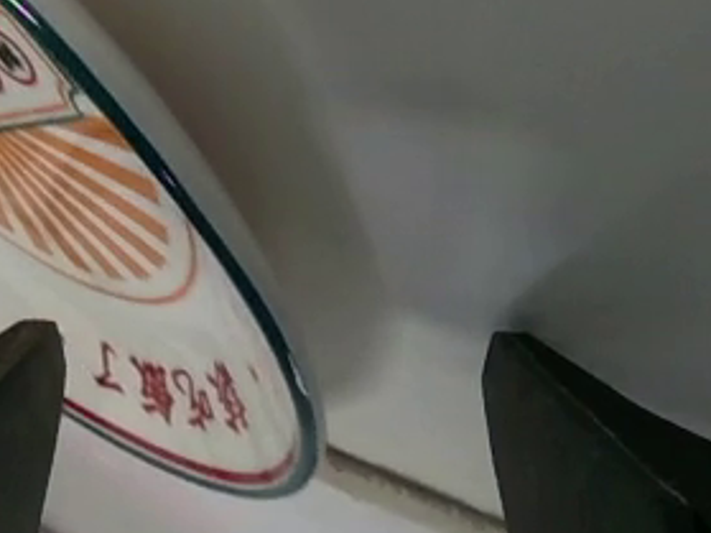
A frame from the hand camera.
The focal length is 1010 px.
Looking at pixel x=210, y=470 and pixel x=447, y=289, the one further back is pixel x=210, y=470.
From the viewpoint of this photo, pixel x=143, y=394 is 228mm away.
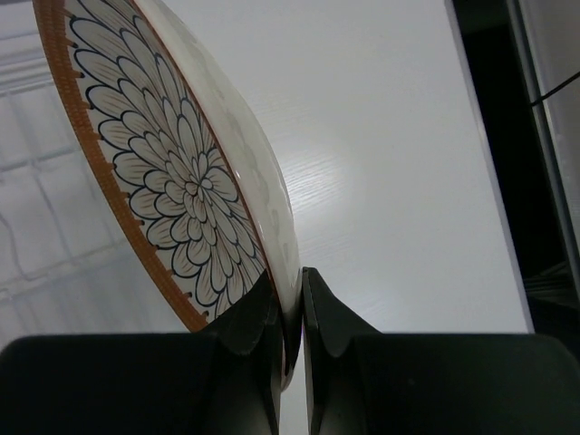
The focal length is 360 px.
Looking at pixel x=553, y=87 and pixel x=334, y=255, the one further back is pixel x=553, y=87.
From the viewpoint of this photo, pixel x=188, y=209 is 218mm away.
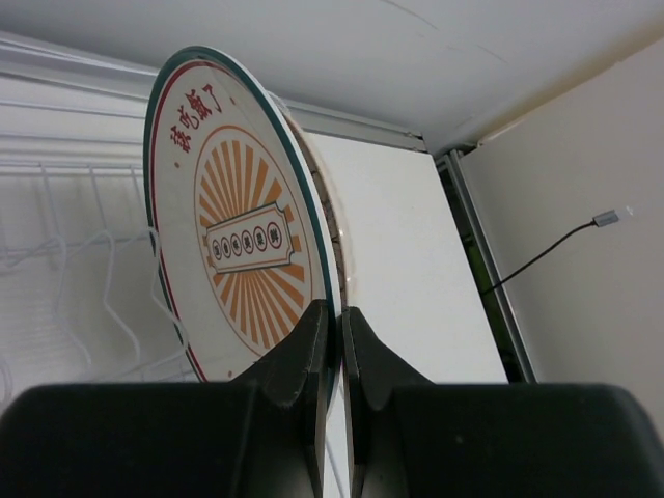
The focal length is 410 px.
Looking at pixel x=22, y=336 and pixel x=351, y=198, the one further back is pixel x=351, y=198.
From the viewpoint of this photo, pixel x=405, y=27 is 486mm away.
